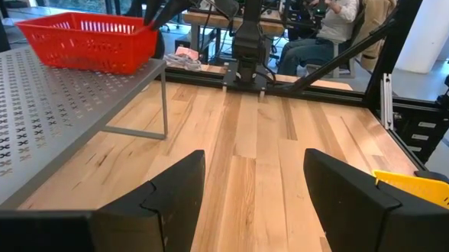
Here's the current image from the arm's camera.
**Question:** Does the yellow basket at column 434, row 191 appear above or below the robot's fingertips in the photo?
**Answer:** The yellow basket at column 434, row 191 appears below the robot's fingertips in the photo.

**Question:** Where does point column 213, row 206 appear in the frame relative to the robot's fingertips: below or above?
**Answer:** Point column 213, row 206 appears below the robot's fingertips in the frame.

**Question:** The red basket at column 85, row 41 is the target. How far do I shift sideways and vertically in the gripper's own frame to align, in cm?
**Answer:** The in-plane displacement from the gripper axis to the red basket at column 85, row 41 amounts to 20.1 centimetres left and 3.9 centimetres up.

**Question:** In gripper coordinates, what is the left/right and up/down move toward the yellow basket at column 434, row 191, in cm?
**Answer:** The gripper should go 28.3 centimetres right and 17.1 centimetres down.

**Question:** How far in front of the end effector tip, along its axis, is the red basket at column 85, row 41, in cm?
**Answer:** Around 22.7 centimetres to go.

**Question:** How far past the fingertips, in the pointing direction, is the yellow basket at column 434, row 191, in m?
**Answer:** That'd be 0.206 metres.

